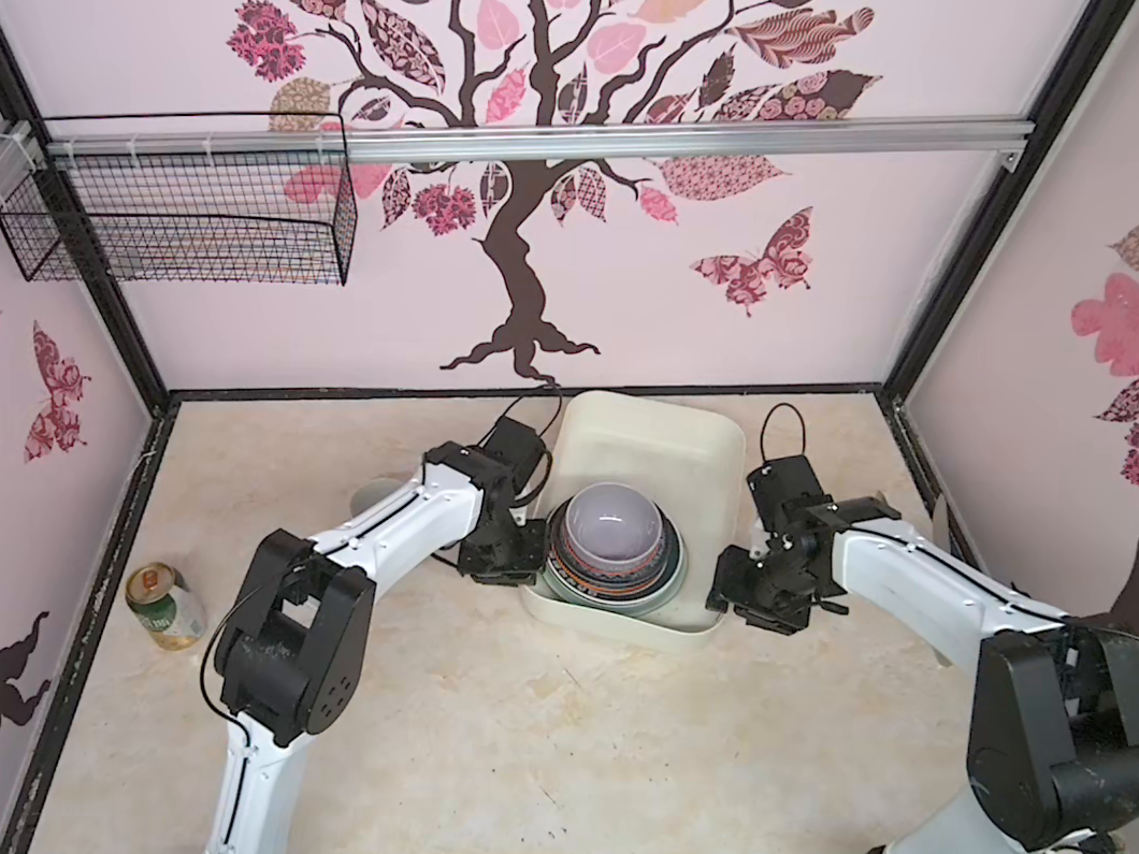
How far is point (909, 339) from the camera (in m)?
1.203
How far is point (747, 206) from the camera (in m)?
1.048
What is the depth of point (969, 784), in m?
0.517
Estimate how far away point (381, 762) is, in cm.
87.5
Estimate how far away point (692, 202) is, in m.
1.042
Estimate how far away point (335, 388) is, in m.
1.274
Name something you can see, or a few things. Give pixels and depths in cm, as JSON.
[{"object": "black wire basket", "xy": [124, 197], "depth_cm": 95.3}]
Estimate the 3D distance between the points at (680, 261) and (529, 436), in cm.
46.2
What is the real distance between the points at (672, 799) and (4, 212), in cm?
95.5
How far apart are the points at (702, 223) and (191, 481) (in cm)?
80.7
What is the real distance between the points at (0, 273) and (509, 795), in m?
0.803
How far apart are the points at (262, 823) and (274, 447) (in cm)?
65.1
